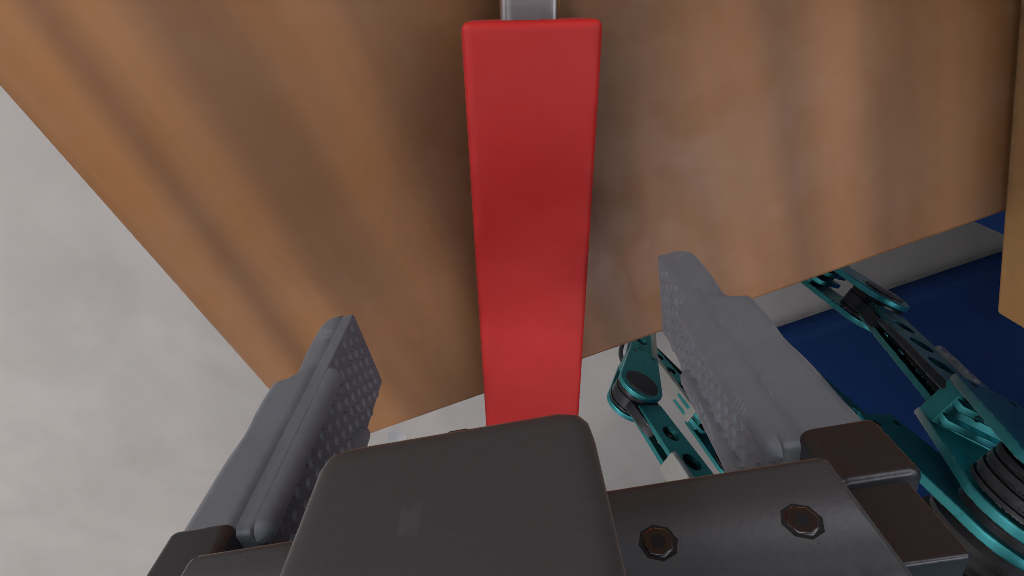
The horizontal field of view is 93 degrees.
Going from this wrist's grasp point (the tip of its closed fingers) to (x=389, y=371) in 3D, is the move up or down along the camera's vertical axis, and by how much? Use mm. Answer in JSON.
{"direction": "down", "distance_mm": 27}

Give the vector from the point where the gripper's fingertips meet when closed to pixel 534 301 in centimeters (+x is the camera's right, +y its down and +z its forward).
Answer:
(0.8, -0.6, 0.5)

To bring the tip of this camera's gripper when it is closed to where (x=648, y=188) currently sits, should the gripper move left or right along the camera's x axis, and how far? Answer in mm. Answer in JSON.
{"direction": "right", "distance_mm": 51}

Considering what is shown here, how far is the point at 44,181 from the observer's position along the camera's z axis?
1048 millimetres

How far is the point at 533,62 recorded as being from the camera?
0.418 feet

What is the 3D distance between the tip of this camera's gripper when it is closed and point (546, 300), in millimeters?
14

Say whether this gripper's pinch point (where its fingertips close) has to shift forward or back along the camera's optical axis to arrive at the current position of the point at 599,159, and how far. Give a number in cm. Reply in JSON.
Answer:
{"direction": "forward", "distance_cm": 1.9}

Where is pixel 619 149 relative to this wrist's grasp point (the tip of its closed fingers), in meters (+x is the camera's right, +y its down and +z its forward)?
(0.039, -0.060, 0.017)

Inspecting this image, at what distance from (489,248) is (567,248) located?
2.4cm

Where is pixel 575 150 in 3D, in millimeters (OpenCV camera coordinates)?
(18, -39, 139)

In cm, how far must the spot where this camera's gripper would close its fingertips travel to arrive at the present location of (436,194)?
5.8

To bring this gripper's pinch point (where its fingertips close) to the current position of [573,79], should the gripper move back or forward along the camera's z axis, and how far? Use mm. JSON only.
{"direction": "back", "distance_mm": 28}

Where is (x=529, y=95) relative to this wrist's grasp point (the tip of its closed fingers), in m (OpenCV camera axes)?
(0.005, -0.062, -0.026)

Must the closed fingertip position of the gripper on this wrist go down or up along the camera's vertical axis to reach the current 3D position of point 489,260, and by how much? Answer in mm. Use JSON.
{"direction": "up", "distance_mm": 20}

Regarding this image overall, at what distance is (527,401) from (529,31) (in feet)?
0.403

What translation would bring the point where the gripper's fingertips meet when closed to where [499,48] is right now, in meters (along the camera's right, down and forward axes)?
(-0.003, -0.072, -0.032)

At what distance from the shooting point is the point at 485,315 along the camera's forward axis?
0.541 feet

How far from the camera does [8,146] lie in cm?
101.1

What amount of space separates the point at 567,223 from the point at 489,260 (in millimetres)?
27

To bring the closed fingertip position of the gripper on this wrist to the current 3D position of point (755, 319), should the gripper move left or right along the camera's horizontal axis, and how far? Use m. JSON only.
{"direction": "right", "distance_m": 0.055}
